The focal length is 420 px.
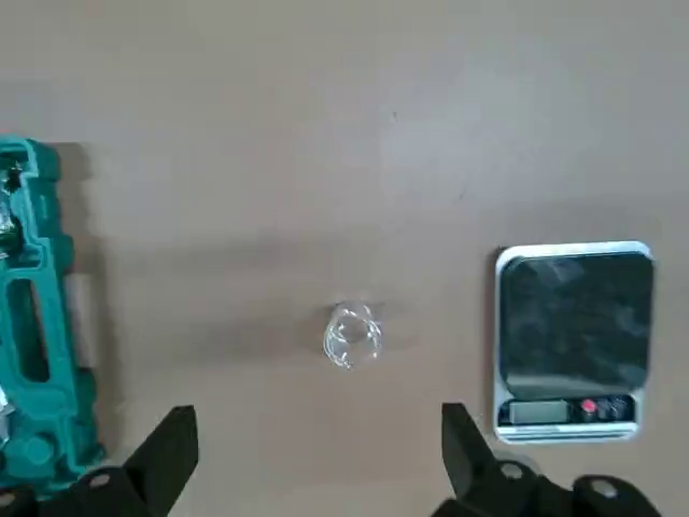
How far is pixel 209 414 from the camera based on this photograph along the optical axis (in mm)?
436

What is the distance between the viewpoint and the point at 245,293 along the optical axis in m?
0.42

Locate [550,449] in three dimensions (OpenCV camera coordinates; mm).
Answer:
(216, 200, 437)

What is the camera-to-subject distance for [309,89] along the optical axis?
1.267ft

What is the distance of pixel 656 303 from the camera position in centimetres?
41.3

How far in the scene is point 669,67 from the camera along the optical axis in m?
0.38

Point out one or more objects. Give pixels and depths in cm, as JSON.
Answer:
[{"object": "scale", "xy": [573, 339], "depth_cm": 39.2}, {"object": "cup", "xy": [352, 335], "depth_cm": 41.9}]

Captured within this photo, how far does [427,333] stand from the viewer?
0.42 metres

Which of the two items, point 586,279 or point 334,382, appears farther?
point 334,382

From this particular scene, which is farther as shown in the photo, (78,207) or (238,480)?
(238,480)

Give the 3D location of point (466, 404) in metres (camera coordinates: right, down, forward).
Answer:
(0.125, 0.150, 0.432)

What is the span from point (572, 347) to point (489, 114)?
0.23m

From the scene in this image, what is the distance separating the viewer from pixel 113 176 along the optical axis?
1.314 feet

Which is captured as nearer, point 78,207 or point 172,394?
point 78,207

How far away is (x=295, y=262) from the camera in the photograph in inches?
16.21

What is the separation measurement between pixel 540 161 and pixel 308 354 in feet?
0.97

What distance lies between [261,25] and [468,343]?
1.192 ft

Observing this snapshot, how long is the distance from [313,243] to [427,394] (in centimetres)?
19.5
